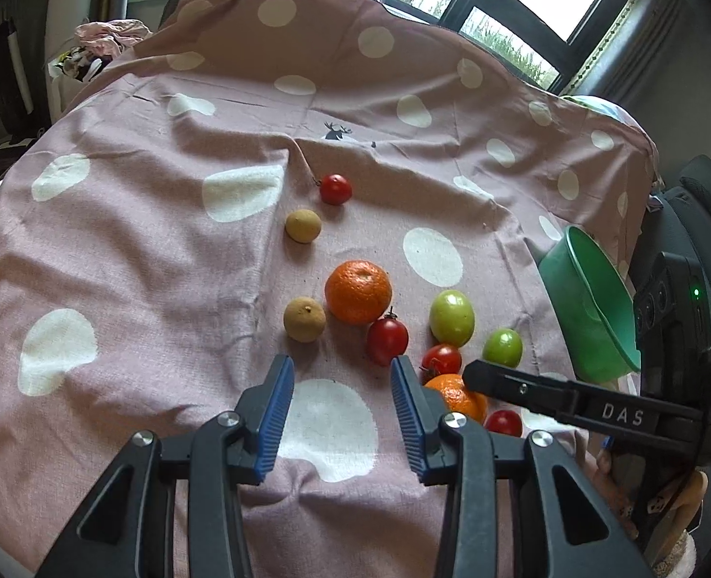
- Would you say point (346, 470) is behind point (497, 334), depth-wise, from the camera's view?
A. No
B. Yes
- A
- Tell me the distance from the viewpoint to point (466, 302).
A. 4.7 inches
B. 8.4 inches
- B
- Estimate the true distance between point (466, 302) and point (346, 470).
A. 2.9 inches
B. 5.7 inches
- B
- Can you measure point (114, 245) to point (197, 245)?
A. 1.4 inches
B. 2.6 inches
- B
